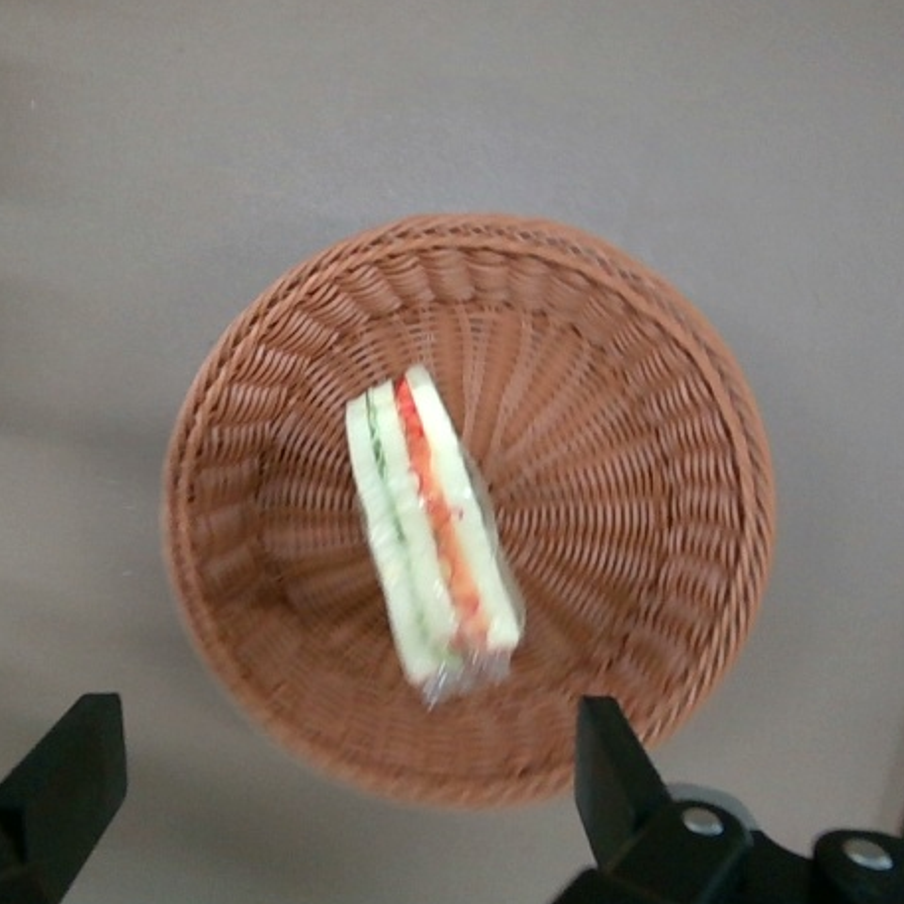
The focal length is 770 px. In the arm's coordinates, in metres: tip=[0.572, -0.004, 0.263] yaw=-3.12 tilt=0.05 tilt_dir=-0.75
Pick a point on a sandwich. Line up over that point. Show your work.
Sandwich: at (432, 537)
Going straight down, the gripper lands at: (397, 531)
Gap right in the picture ≈ 0.015 m
Gap up in the picture ≈ -0.001 m
Picture right, in the arm's axes = (cos(yaw), sin(yaw)) = (cos(-3.12), sin(-3.12)) = (-1.000, -0.022)
Picture up, in the arm's axes = (-sin(yaw), cos(yaw)) = (0.022, -1.000)
Move = gap right × picture right + gap up × picture up = 0.015 × (-1.000, -0.022) + (-0.001) × (0.022, -1.000) = (-0.015, 0.001) m
New position = tip + move = (0.572, -0.004) + (-0.015, 0.001) = (0.557, -0.003) m
Length of the move = √((-0.015)² + 0.001²) = 0.015 m
Lined up before moving (within 0.02 m)? 0.015 < 0.02, so yes
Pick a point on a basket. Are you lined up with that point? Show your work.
Basket: at (645, 400)
Going straight down, the gripper lands at: (397, 531)
Gap right in the picture ≈ 0.125 m
Gap up in the picture ≈ 0.051 m
Picture right, in the arm's axes = (cos(yaw), sin(yaw)) = (cos(-3.12), sin(-3.12)) = (-1.000, -0.022)
Picture up, in the arm's axes = (-sin(yaw), cos(yaw)) = (0.022, -1.000)
Move = gap right × picture right + gap up × picture up = 0.125 × (-1.000, -0.022) + 0.051 × (0.022, -1.000) = (-0.124, -0.054) m
New position = tip + move = (0.572, -0.004) + (-0.124, -0.054) = (0.448, -0.058) m
Length of the move = √((-0.124)² + (-0.054)²) = 0.135 m
Lined up (within 0.02 m)? 0.135 ≥ 0.02, so no
